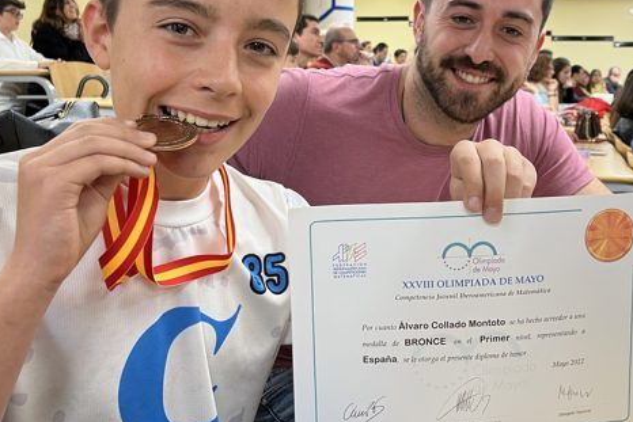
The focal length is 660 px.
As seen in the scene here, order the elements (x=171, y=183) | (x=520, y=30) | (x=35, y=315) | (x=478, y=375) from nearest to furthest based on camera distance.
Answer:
(x=35, y=315), (x=478, y=375), (x=171, y=183), (x=520, y=30)

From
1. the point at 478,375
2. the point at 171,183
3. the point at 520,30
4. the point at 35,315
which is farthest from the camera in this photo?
the point at 520,30

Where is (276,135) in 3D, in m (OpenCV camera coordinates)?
(-0.10, -0.19, 1.61)

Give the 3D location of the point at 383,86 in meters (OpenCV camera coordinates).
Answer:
(0.18, -0.33, 1.71)

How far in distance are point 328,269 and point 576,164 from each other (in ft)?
4.09

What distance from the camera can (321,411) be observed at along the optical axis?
31.6 inches

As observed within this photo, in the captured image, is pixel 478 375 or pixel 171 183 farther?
pixel 171 183

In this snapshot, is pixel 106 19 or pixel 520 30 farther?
pixel 520 30

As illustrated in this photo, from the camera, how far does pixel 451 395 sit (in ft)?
2.65

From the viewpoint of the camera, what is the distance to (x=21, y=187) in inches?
26.1

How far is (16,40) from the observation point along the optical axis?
6564mm

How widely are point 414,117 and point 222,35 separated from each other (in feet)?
2.93

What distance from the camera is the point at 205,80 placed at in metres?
0.84

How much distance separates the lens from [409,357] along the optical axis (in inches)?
31.5

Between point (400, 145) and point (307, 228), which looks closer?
point (307, 228)

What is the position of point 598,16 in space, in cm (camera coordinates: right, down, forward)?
(762, -525, 1706)

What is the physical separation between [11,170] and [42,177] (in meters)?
0.19

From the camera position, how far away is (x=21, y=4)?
6.30 meters

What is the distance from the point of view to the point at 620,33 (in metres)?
17.1

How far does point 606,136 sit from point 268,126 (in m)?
4.38

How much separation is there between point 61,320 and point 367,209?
1.28ft

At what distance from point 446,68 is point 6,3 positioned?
5949mm

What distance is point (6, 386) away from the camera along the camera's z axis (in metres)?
0.67
